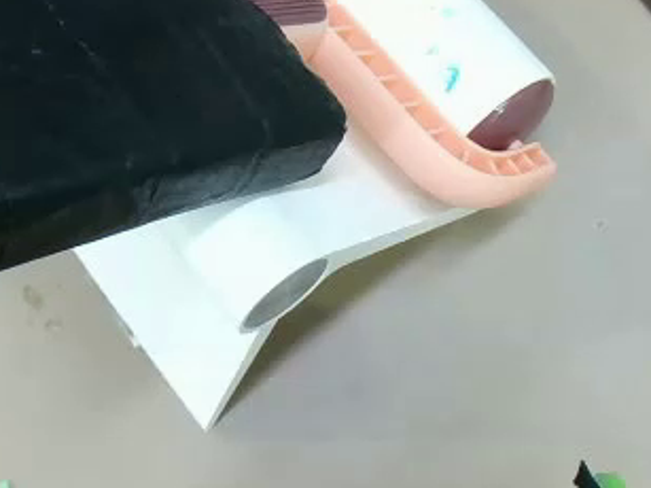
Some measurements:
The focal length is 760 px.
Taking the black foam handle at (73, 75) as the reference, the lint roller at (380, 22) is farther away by 68 millimeters.
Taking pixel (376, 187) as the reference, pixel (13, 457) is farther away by 73 millimeters.
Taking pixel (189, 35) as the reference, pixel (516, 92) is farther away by 39 millimeters.
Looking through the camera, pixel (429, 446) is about 228 millimeters away.
